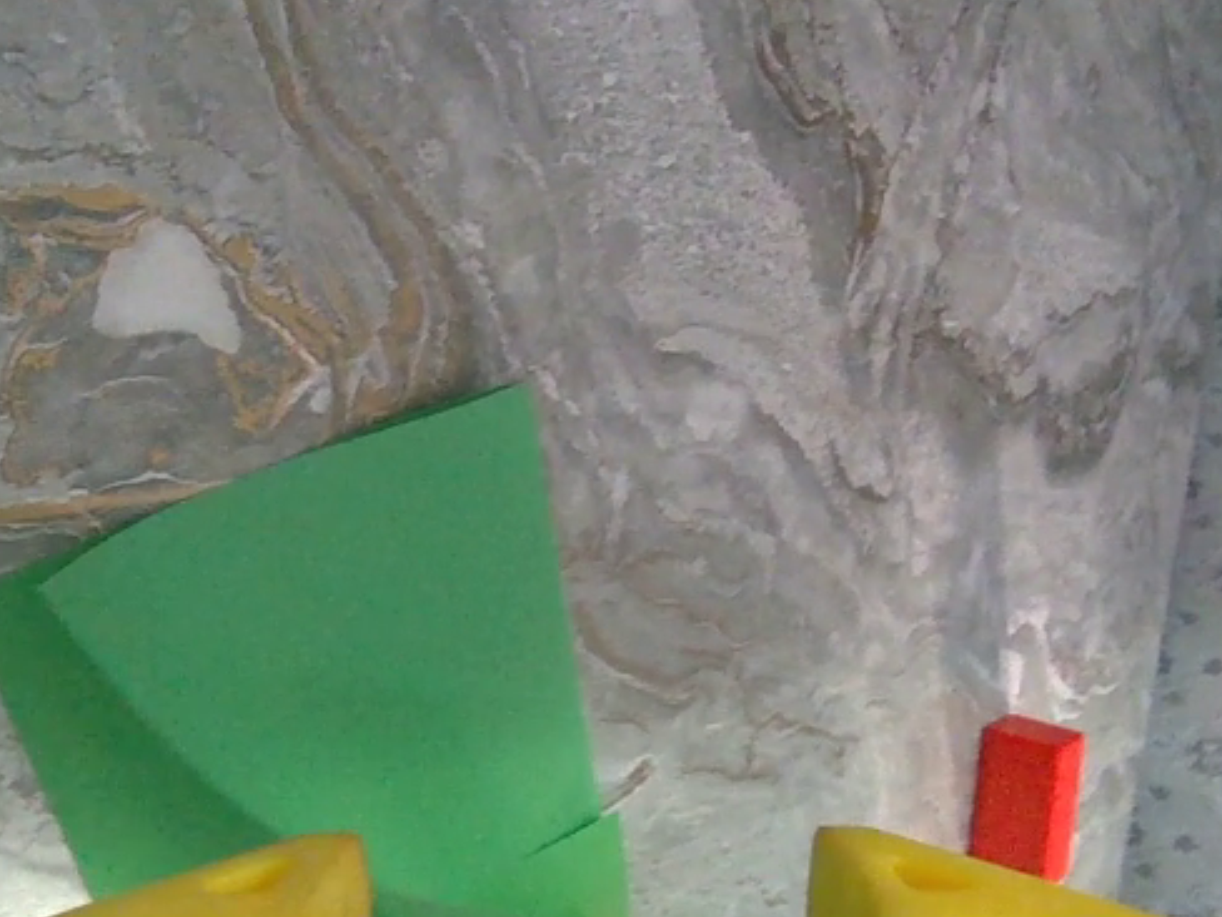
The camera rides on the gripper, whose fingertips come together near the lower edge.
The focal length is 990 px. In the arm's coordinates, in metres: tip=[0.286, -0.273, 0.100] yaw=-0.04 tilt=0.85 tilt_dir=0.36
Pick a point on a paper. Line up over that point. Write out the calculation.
Paper: pixel (321, 645)
Going straight down, the gripper lands at: (186, 687)
Error right in the image ~ 0.023 m
Error up in the image ~ 0.002 m
Image right, in the arm's axes = (cos(yaw), sin(yaw)) = (cos(-0.04), sin(-0.04)) = (0.999, -0.040)
Image up, in the arm's axes = (-sin(yaw), cos(yaw)) = (0.040, 0.999)
Move = error right * image right + error up * image up = 0.023 * (0.999, -0.040) + 0.002 * (0.040, 0.999) = (0.023, 0.001) m
Target = tip + move = (0.286, -0.273) + (0.023, 0.001) = (0.309, -0.272) m
Length of the move = sqrt(0.023**2 + 0.001**2) = 0.023 m
Lined up to begin with (within 0.02 m)? 0.023 >= 0.02, so no
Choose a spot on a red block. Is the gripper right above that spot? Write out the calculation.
Red block: pixel (1027, 777)
Going straight down, the gripper lands at: (186, 687)
Error right in the image ~ 0.315 m
Error up in the image ~ -0.108 m
Image right, in the arm's axes = (cos(yaw), sin(yaw)) = (cos(-0.04), sin(-0.04)) = (0.999, -0.040)
Image up, in the arm's axes = (-sin(yaw), cos(yaw)) = (0.040, 0.999)
Move = error right * image right + error up * image up = 0.315 * (0.999, -0.040) + (-0.108) * (0.040, 0.999) = (0.310, -0.120) m
Target = tip + move = (0.286, -0.273) + (0.310, -0.120) = (0.596, -0.393) m
Length of the move = sqrt(0.310**2 + (-0.120)**2) = 0.332 m
Lined up (within 0.02 m)? 0.332 >= 0.02, so no
